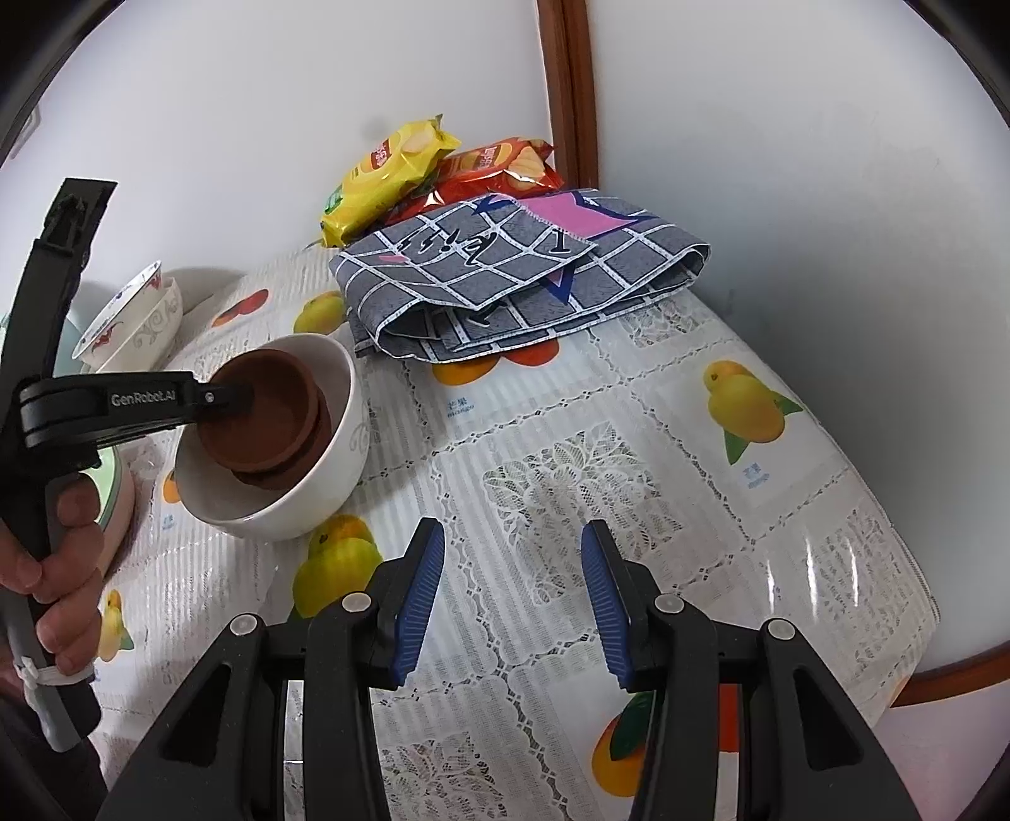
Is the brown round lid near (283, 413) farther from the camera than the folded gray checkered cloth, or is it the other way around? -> folded gray checkered cloth
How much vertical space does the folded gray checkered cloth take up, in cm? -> 6.2
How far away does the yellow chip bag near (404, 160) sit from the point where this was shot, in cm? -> 31.8
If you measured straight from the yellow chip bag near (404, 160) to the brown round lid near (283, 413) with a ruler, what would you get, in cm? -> 29.9
